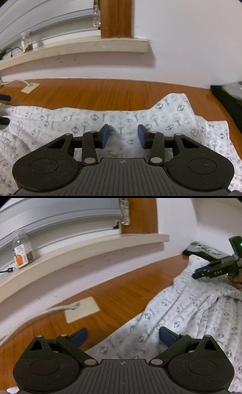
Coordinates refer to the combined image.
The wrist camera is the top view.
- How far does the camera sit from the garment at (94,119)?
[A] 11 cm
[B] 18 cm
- B
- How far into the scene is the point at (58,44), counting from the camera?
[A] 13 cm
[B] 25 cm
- B
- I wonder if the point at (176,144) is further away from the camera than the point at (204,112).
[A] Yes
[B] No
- B
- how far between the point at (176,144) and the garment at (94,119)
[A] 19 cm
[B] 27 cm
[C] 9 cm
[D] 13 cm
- D
